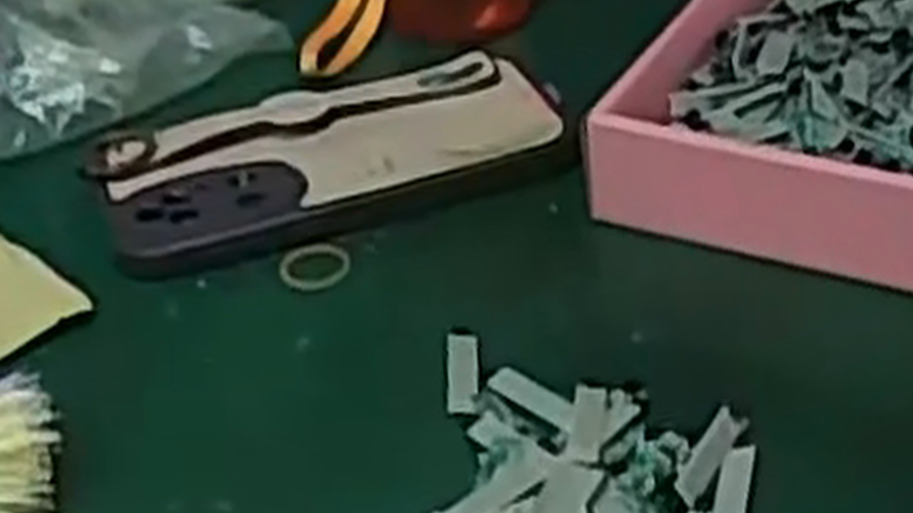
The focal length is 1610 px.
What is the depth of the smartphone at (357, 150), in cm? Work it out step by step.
Edge pixels: (105, 213), (559, 103)
Actual span parallel to the image plane ≈ 16.0 cm
Span in pixels = √((559 - 105)² + (213 - 103)²) = 467 px
Depth = focal length × actual span / span in pixels = 1610 × 16.0 / 467 = 55.2 cm
